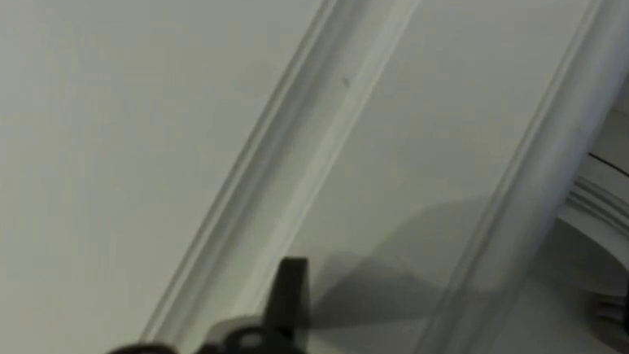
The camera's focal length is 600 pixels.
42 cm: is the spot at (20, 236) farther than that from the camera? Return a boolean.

False

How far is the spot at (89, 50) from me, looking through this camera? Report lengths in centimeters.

18.3 cm.

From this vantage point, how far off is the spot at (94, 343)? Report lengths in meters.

Approximately 0.169 m.

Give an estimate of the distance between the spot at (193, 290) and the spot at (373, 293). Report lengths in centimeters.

approx 5.0 cm

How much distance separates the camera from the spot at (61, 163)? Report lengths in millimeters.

That's 180 mm.

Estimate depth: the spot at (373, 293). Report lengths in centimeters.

About 15.2 cm.

